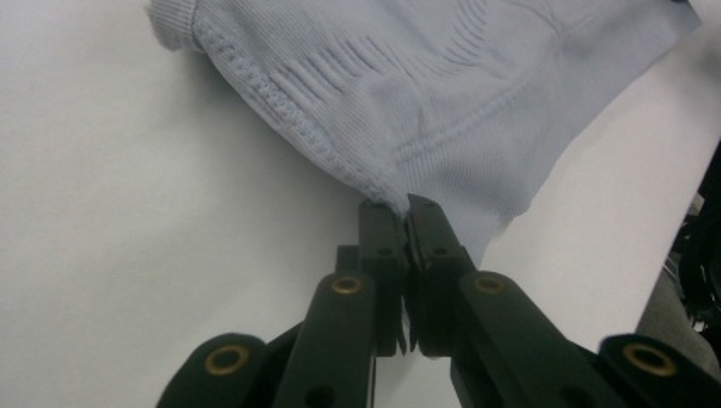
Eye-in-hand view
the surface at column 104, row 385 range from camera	0.107 m
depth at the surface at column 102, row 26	0.139 m
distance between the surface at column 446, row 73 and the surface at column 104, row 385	0.179 m
